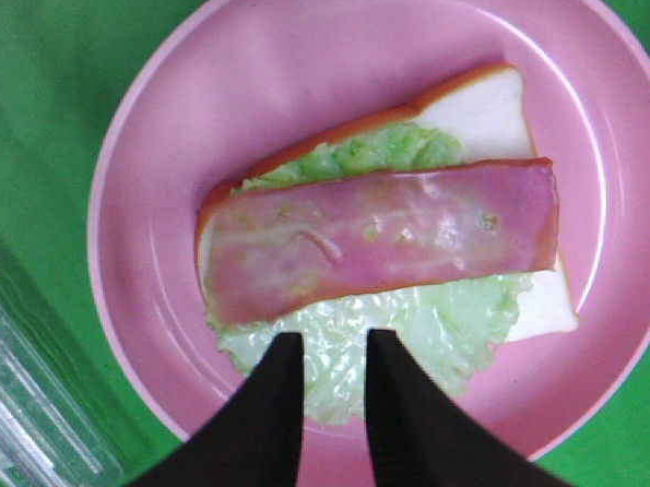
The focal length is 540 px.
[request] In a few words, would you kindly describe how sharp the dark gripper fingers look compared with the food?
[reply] Blurrier than the food
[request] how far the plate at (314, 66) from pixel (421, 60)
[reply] around 3.7 centimeters
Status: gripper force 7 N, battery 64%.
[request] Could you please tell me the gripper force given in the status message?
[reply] 7 N
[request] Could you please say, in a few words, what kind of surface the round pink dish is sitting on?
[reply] A plain green surface
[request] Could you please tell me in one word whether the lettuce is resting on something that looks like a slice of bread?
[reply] Yes
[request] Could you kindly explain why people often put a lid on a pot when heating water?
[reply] A lid keeps heat in, so the water boils faster.
